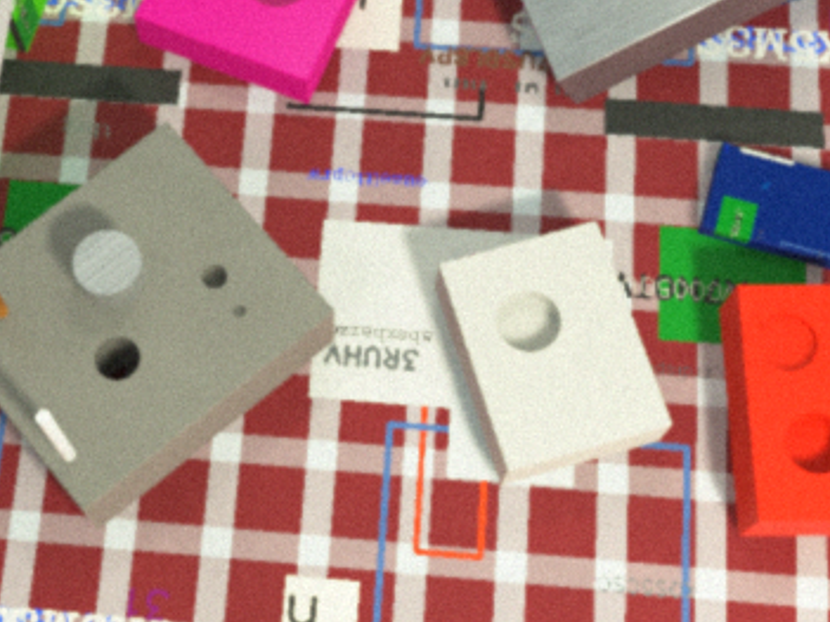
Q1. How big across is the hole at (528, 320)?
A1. about 2.5 centimetres

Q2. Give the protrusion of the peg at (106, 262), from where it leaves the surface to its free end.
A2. about 1.7 centimetres

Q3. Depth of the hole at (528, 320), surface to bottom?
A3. about 0.9 centimetres

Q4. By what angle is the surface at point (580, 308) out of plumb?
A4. about 90°

